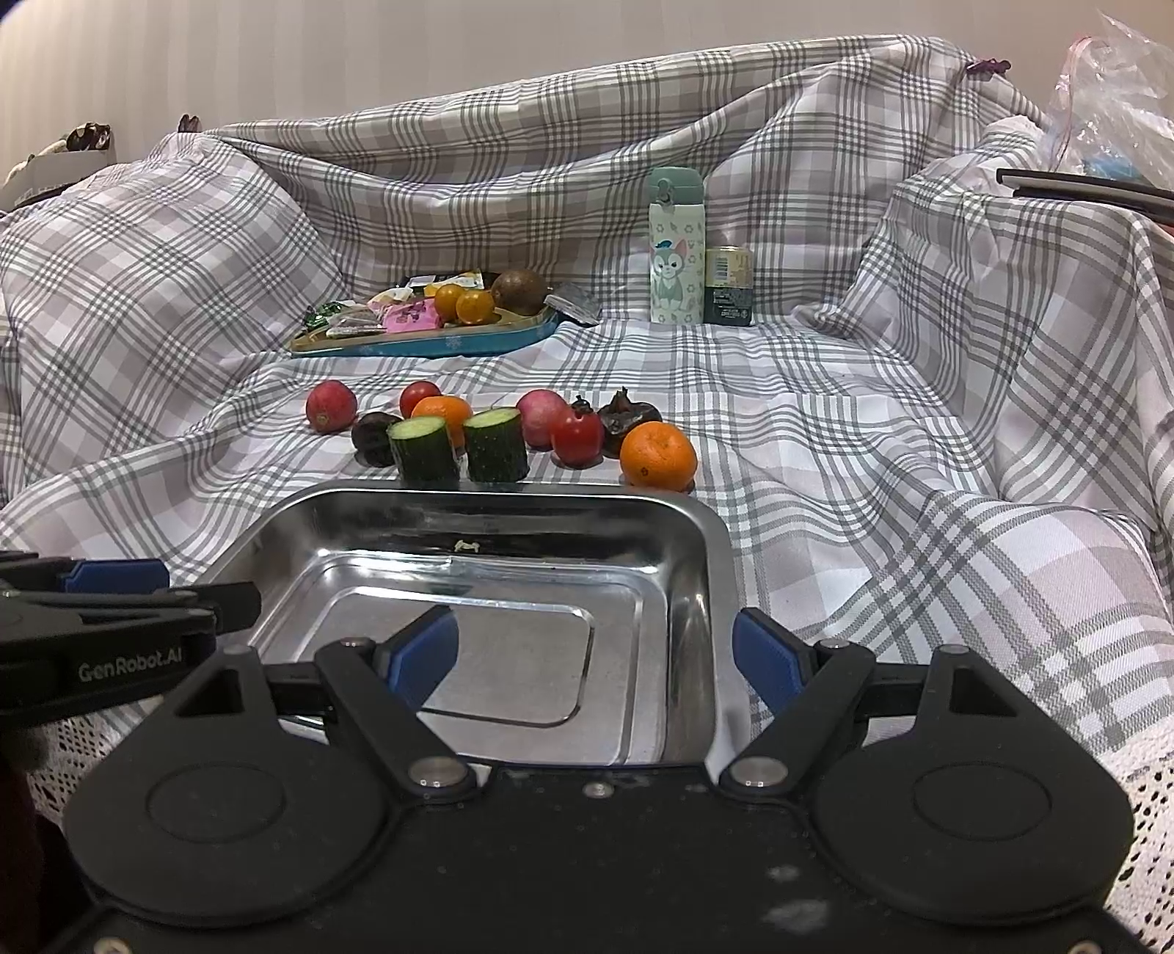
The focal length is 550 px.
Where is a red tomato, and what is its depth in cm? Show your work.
Position in the image: (577, 432)
Opposite edges: (560, 415), (597, 459)
Span in the image = √((597 − 560)² + (459 − 415)²) = 57 px
Actual span ≈ 3.4 cm
Distance from the camera = focal length × actual span / span in the image = 550 × 3.4 / 57 = 32.8 cm
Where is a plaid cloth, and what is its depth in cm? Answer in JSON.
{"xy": [923, 528], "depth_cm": 18.2}
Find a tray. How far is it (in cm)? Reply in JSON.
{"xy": [593, 601], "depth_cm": 25.5}
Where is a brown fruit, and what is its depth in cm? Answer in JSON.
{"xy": [519, 289], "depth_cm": 54.5}
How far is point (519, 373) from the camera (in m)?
0.47
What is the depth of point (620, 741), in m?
0.19
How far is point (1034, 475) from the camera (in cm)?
24.0
